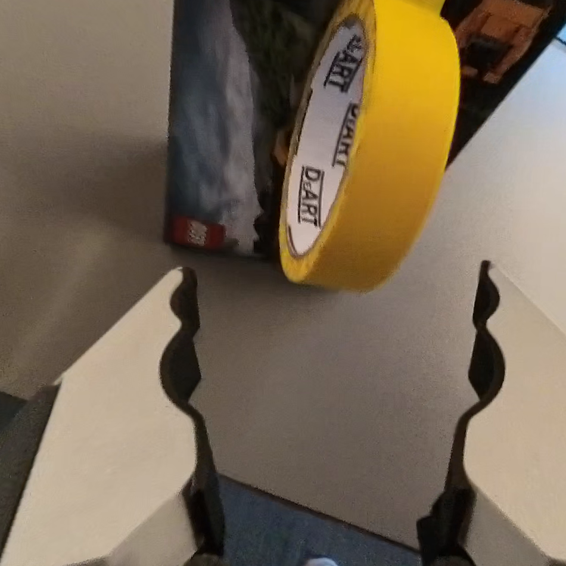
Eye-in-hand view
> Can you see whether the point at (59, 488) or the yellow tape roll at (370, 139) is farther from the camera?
yellow tape roll at (370, 139)
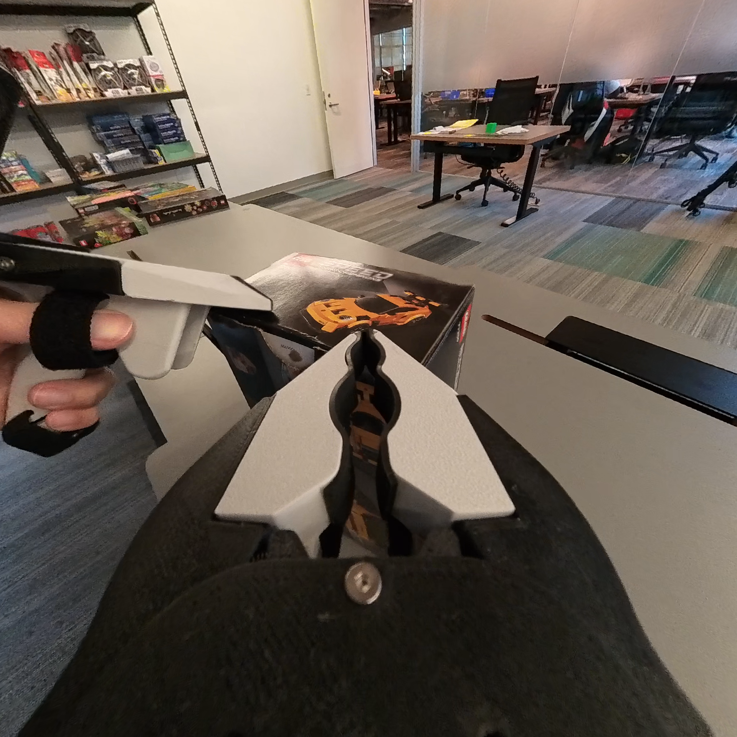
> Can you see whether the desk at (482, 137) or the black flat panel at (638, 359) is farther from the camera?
desk
